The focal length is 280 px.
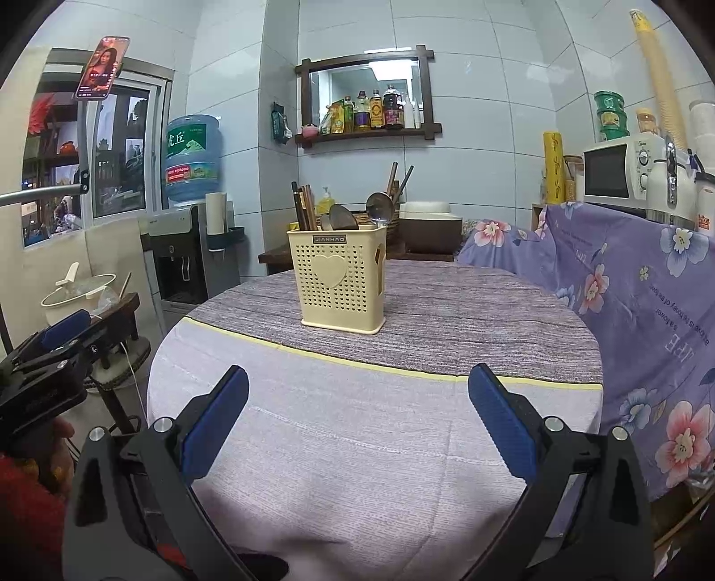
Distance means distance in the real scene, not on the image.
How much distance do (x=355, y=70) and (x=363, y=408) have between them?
162.1 centimetres

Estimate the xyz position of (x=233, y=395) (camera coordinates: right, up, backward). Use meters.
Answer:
(-0.048, -0.041, -0.092)

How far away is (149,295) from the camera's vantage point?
1.01m

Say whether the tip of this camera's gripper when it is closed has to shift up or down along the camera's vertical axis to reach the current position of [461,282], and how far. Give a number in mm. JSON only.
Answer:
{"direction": "up", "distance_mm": 51}

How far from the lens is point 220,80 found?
951 millimetres

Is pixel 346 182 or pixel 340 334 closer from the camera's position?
pixel 340 334

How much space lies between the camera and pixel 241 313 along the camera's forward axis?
50.5 centimetres

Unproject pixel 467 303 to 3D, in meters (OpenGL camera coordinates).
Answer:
(0.207, -0.029, -0.494)

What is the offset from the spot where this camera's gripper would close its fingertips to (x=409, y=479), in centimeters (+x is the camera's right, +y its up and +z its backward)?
(3.7, -10.7, -3.9)

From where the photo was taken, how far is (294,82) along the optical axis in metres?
1.23

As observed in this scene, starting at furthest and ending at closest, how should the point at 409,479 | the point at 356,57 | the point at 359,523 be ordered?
1. the point at 356,57
2. the point at 409,479
3. the point at 359,523

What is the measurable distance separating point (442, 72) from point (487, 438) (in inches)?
62.58

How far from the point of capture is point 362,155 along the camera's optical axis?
1332mm

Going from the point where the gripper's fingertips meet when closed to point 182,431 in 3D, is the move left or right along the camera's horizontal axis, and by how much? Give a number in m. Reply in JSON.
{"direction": "left", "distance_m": 0.054}

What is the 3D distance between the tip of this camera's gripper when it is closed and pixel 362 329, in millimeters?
284

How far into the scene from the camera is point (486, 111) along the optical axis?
1099mm

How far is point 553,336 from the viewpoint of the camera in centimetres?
33.8

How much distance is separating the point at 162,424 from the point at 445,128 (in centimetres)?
150.6

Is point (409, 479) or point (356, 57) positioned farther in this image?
point (356, 57)

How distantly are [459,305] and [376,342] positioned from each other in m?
0.20

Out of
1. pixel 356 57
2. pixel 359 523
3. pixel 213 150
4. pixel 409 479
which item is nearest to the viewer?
pixel 359 523

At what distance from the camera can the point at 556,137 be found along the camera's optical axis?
2.863 feet

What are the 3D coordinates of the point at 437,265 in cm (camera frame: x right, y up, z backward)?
(22.8, 6.7, -76.6)

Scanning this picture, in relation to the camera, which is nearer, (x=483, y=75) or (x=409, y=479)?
(x=409, y=479)

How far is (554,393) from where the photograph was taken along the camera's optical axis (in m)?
0.23

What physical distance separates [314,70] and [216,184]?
34.68 inches

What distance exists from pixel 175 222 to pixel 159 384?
0.88 meters
